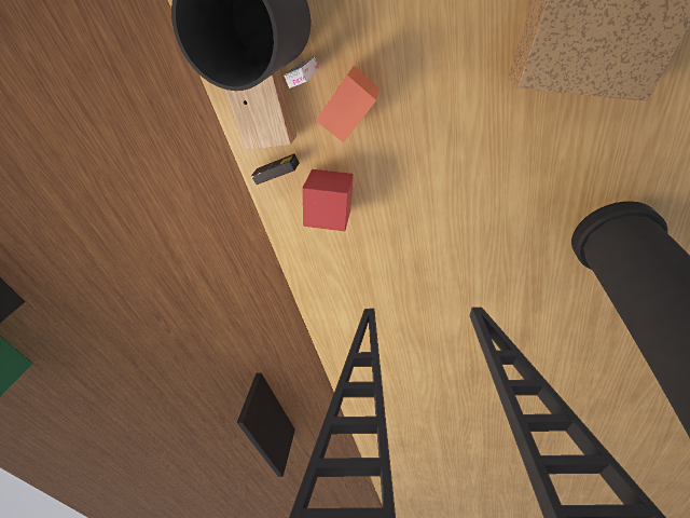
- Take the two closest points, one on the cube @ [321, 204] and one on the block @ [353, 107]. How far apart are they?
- about 53 millimeters
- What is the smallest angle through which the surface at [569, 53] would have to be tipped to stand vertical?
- about 90°
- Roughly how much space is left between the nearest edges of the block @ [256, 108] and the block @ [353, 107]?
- about 39 millimeters
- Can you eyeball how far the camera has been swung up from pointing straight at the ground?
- about 39°
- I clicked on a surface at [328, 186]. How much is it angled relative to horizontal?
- about 88°
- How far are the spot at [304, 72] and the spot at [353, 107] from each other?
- about 52 millimeters
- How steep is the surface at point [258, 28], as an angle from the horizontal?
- about 0°
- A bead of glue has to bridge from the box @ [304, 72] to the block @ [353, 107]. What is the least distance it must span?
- about 25 millimeters
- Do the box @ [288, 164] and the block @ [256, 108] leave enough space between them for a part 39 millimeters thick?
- no
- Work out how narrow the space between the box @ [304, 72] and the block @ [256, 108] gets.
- about 22 millimeters
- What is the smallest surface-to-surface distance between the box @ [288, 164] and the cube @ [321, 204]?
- about 16 millimeters
